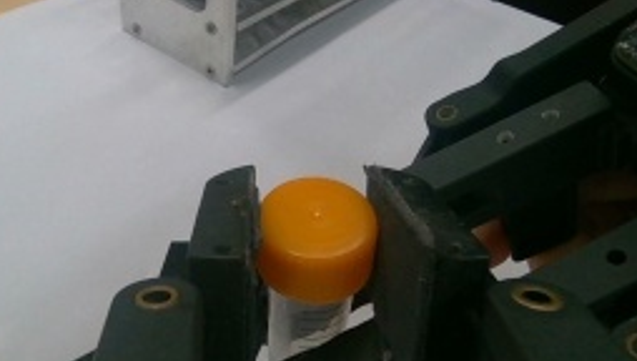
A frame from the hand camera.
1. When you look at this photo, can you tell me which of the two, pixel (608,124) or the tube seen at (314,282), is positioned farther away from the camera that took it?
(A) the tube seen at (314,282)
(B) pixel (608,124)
(B)
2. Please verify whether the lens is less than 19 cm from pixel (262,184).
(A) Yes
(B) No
(B)
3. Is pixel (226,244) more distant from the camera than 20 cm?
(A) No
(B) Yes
(A)
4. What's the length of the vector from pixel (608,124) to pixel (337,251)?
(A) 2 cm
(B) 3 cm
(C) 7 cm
(C)
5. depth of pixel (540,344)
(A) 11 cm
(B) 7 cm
(B)
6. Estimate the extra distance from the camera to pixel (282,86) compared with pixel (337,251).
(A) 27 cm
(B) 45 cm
(A)
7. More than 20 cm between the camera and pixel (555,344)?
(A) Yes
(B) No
(B)
